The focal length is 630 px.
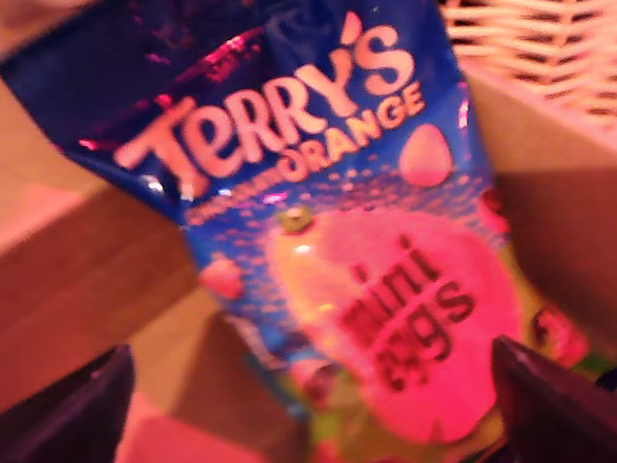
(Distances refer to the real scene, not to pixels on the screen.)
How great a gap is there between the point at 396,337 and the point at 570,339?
5.7 cm

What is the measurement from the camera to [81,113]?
0.467 feet

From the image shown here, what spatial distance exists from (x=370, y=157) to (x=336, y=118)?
0.013m

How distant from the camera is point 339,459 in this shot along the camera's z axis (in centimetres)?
15.3

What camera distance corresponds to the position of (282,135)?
0.508 ft

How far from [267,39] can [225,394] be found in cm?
10.1

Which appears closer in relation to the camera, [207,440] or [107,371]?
[107,371]

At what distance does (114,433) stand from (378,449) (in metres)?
0.064

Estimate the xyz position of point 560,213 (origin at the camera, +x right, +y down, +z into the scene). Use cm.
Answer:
(7.3, -0.5, 18.4)

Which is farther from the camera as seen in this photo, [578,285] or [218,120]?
[578,285]

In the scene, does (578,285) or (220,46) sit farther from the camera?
(578,285)

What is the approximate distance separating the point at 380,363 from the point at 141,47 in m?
0.093

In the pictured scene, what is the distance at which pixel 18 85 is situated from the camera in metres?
0.138

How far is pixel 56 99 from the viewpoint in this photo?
141 millimetres

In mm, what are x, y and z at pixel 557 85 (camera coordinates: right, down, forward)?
(77, -45, 196)

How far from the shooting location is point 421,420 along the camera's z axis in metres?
0.154

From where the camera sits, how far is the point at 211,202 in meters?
0.149

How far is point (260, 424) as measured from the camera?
17.9cm

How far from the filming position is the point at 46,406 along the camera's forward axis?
0.335 ft

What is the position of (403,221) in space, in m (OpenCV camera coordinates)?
(0.025, -0.003, 0.164)
